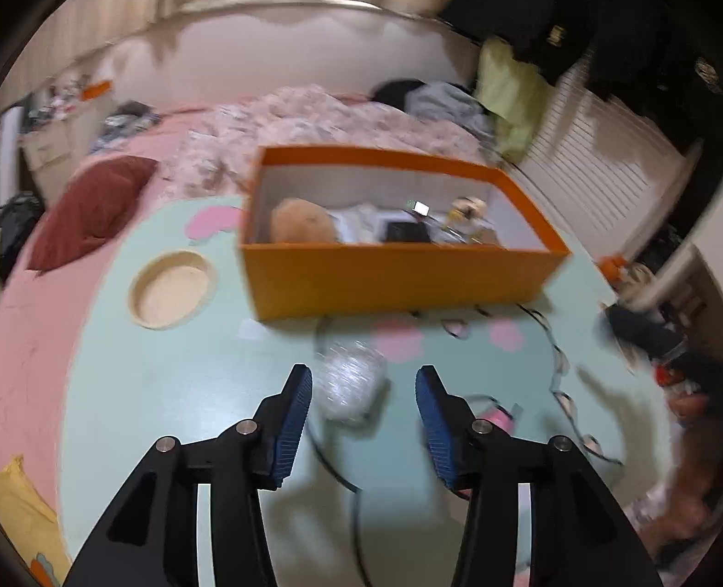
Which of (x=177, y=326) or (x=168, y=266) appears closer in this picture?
(x=177, y=326)

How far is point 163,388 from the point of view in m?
0.137

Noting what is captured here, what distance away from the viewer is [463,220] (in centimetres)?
25.4

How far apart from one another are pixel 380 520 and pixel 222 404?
110 millimetres

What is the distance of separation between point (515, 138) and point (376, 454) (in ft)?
3.648

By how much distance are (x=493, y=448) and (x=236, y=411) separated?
13.5cm

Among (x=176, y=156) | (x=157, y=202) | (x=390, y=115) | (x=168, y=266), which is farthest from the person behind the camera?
(x=390, y=115)

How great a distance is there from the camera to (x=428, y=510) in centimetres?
11.9

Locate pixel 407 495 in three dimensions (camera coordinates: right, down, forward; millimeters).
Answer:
(25, 111, 124)

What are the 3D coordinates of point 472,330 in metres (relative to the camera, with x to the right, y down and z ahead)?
(0.085, 0.028, 0.202)

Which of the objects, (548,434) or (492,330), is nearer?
(548,434)

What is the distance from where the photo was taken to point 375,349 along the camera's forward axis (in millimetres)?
180

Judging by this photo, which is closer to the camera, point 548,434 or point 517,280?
point 548,434

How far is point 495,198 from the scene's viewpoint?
268 millimetres

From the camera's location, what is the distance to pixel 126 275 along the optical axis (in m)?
0.182

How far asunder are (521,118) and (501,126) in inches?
3.93

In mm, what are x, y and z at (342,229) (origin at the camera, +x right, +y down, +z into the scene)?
(-17, -56, 244)

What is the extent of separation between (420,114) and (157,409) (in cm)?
132.7

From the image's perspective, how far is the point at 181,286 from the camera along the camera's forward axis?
0.198 meters

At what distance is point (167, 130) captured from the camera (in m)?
0.871

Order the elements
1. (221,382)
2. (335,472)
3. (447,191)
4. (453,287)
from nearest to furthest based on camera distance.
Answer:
(335,472) < (221,382) < (453,287) < (447,191)

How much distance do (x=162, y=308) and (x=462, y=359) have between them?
0.226 meters

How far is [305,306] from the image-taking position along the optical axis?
174mm
